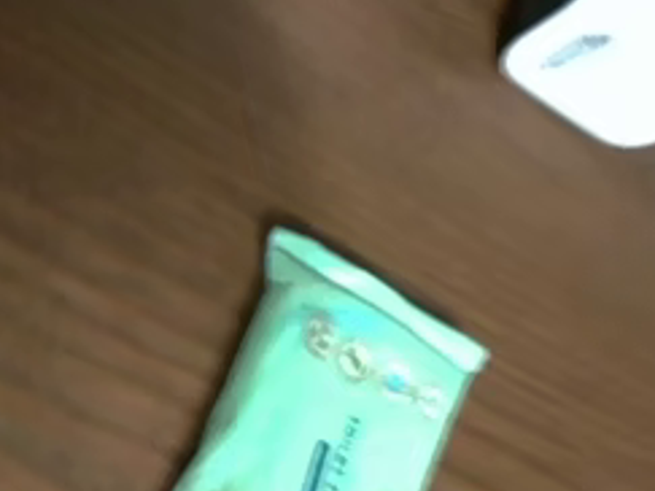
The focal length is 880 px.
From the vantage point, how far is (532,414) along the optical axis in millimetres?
334

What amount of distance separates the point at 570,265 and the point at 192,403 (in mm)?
176

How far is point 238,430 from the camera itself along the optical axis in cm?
24.3

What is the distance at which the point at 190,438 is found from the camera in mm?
257

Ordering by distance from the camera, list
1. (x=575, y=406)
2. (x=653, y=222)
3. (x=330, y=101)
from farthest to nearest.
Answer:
(x=653, y=222) → (x=575, y=406) → (x=330, y=101)

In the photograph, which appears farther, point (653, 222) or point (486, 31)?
point (653, 222)

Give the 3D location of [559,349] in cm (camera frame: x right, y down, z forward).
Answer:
(9.4, 4.2, 34.6)

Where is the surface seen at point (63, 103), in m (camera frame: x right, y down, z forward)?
(-0.072, -0.038, 0.253)

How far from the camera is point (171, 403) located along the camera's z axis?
0.838 feet

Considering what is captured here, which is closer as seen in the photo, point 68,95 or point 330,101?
point 68,95

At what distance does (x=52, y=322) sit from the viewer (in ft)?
0.792

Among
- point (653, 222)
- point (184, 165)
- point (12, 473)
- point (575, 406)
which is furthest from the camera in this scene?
point (653, 222)

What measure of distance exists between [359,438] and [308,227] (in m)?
0.072

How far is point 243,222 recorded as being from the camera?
0.912ft

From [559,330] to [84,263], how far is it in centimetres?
19.1

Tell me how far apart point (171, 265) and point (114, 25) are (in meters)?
0.071

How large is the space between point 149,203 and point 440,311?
0.371 feet

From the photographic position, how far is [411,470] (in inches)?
10.41

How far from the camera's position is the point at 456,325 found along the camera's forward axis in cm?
32.0

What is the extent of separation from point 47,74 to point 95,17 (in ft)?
0.077

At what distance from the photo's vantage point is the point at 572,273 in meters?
0.358

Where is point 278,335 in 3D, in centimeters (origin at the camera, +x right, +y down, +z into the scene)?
(-1.4, 2.6, 25.6)

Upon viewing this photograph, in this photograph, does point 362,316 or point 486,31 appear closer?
point 362,316
